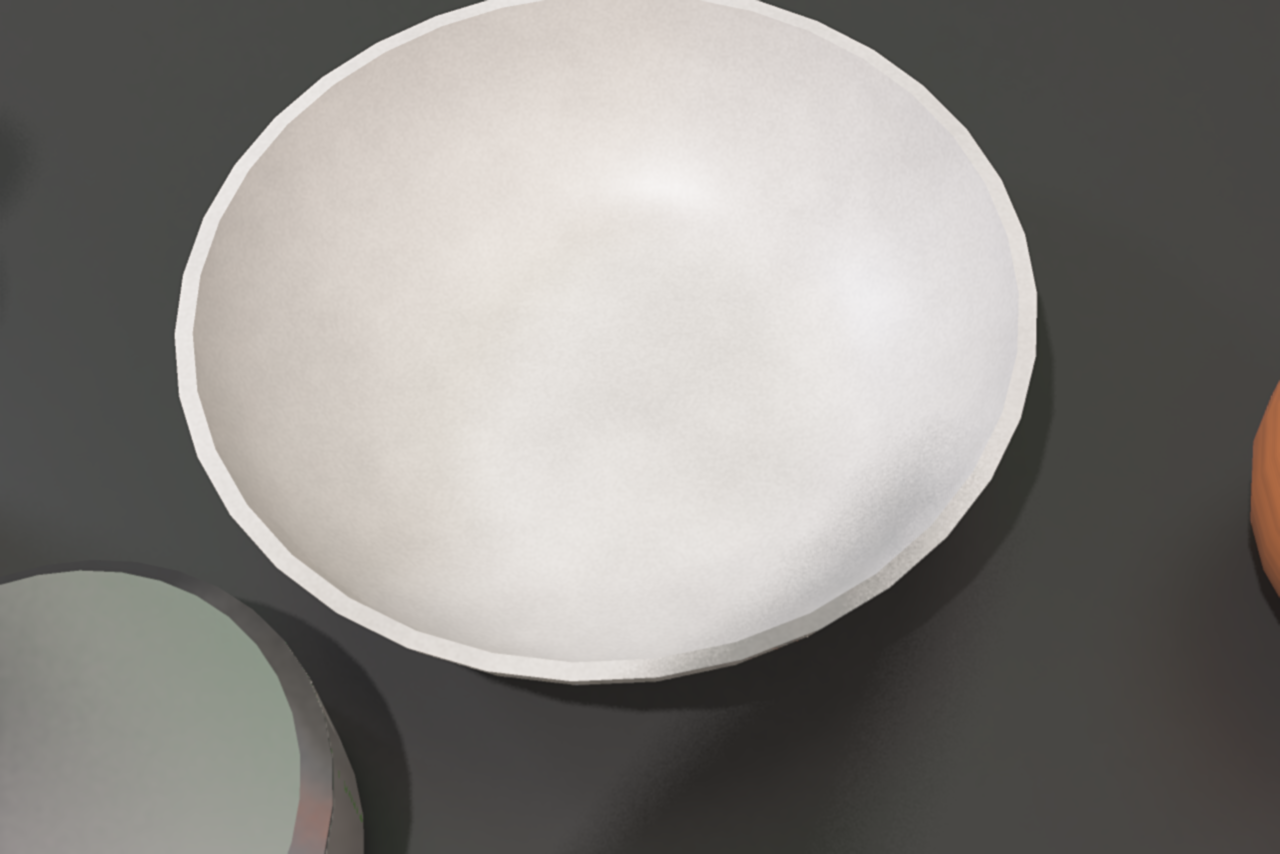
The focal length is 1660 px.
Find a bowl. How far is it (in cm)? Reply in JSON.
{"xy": [606, 334], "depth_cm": 32.2}
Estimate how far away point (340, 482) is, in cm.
29.6
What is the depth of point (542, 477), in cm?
30.5
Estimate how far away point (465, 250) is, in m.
0.331
